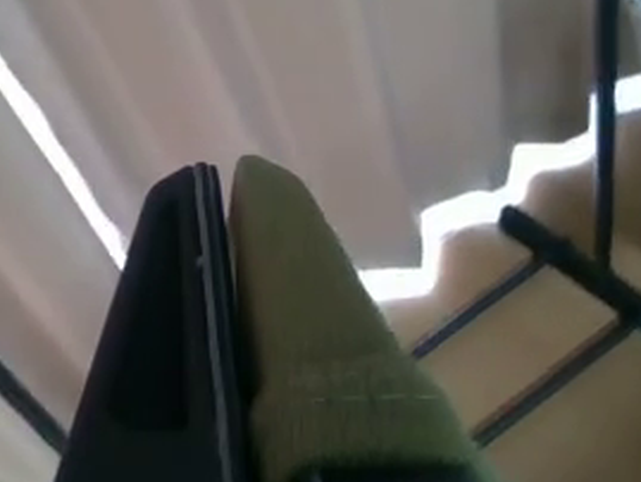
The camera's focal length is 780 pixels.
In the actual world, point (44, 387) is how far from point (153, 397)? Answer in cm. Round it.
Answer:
99 cm
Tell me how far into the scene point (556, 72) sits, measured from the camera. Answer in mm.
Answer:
1280 mm
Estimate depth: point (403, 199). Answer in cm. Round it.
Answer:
120 cm
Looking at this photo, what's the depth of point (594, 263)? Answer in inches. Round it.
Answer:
50 in
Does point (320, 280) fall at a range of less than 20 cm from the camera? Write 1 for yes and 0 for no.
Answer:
1
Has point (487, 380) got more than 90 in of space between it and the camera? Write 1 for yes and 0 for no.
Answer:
0
